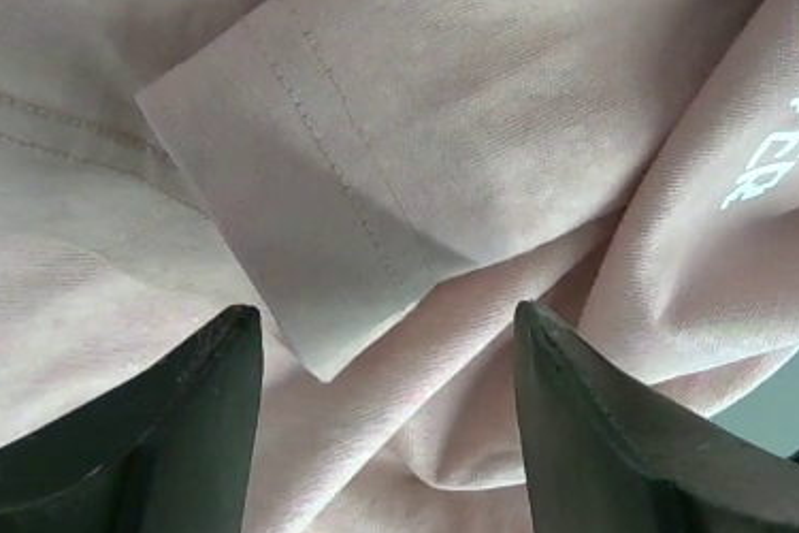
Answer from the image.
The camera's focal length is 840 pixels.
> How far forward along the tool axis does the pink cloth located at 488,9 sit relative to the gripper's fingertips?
3.0 cm
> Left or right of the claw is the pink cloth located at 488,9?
right
